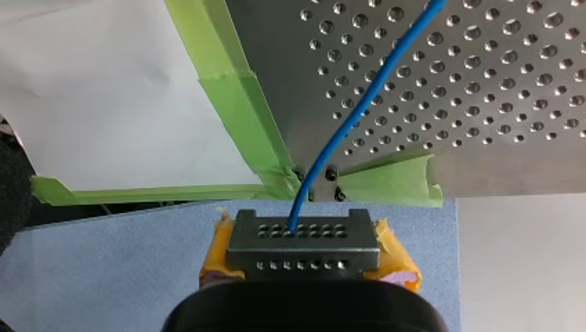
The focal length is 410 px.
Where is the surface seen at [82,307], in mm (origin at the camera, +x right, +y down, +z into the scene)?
(-288, 176, 567)

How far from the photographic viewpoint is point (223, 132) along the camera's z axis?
347 millimetres

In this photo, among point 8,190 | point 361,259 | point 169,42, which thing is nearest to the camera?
point 361,259

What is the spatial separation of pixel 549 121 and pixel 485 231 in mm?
229

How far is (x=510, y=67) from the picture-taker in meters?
0.254

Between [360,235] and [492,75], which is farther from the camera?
[492,75]

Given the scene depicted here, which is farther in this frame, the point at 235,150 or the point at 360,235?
the point at 235,150

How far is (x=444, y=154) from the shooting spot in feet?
1.060

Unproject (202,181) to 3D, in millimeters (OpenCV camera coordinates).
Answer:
(-92, 4, 415)

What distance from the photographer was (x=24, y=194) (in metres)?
0.457

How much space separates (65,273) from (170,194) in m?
0.203

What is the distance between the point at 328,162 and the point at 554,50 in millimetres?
177

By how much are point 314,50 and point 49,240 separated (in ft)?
1.354

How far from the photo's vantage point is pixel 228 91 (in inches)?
12.20

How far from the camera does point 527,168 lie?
320 mm

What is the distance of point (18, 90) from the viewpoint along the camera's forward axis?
0.362 m

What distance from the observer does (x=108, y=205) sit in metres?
0.489

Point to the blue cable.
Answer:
(360, 111)
